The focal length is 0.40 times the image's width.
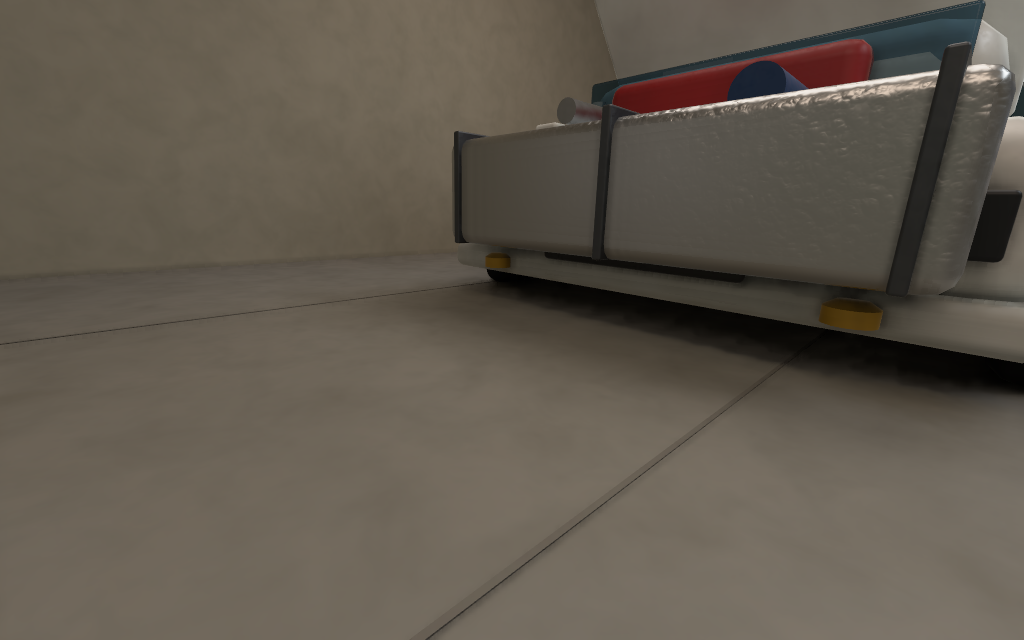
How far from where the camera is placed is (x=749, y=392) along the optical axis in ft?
3.94

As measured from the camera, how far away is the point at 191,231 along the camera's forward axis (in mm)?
3088

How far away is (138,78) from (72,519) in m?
3.26

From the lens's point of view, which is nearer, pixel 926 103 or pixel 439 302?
pixel 926 103

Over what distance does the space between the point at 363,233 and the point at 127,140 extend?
1.67 metres

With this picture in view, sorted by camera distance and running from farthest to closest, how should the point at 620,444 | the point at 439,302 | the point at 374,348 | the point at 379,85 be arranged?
the point at 379,85 → the point at 439,302 → the point at 374,348 → the point at 620,444

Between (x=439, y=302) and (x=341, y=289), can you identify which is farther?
(x=341, y=289)

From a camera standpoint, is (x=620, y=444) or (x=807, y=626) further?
(x=620, y=444)

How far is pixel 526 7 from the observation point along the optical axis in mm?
4740

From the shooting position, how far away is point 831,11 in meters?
2.08

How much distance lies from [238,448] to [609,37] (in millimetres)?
3089

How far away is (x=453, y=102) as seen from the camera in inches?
171.09

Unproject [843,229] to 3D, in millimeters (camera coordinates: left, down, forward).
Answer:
(-826, -225, 1077)

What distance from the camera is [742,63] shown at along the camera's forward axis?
197.4cm

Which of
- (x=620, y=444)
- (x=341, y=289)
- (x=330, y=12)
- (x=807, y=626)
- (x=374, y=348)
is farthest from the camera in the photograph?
(x=330, y=12)

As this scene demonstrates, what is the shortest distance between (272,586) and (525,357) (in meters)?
0.97

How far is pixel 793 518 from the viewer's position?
0.71m

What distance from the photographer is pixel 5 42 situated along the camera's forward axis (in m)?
2.36

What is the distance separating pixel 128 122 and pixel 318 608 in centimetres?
352.6

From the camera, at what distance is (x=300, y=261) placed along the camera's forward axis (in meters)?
3.64

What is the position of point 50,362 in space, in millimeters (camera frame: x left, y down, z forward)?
(1372, 126, 1286)

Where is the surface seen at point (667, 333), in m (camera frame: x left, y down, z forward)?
(-0.635, 0.055, 1.766)

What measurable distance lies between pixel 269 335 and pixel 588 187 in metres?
1.30
